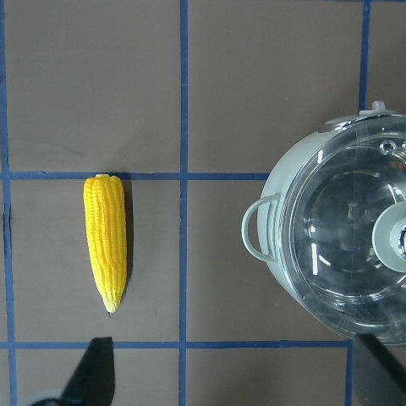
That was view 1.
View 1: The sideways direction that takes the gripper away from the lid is left.
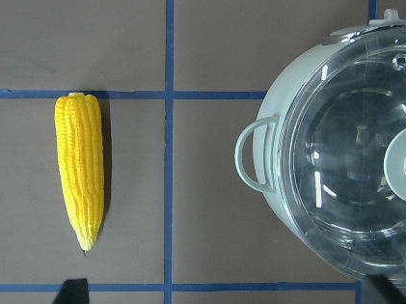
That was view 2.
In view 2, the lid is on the right.
